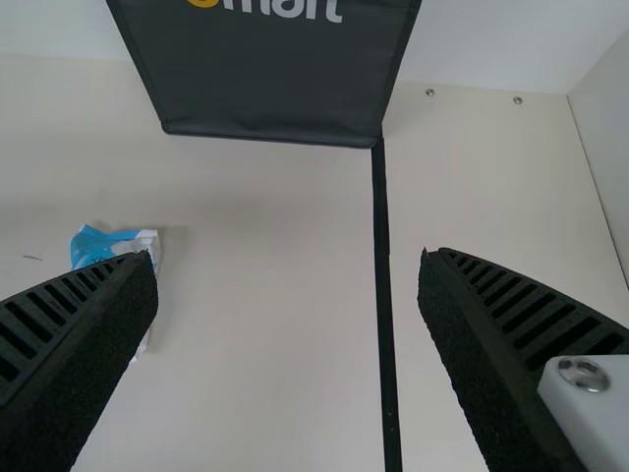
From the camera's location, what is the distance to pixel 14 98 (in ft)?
1.75

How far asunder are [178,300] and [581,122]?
0.63 meters

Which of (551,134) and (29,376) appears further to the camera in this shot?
(551,134)

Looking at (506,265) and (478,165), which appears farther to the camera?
(478,165)

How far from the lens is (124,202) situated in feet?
1.57

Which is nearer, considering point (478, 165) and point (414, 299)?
point (414, 299)

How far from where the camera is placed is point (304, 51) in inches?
16.00

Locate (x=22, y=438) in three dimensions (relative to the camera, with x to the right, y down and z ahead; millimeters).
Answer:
(-48, 33, 62)

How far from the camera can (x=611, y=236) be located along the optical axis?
51.9cm

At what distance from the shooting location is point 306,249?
1.545 feet

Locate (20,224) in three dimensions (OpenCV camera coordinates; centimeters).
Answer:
(-35.3, -1.3, 45.7)

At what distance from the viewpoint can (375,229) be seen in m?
0.49

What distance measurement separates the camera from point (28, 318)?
80 mm

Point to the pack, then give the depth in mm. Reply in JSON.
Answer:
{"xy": [114, 246], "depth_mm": 406}

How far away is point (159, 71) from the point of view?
1.420ft

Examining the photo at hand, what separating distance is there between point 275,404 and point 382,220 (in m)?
0.25

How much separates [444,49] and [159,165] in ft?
1.42

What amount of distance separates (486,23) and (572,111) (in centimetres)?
22.0
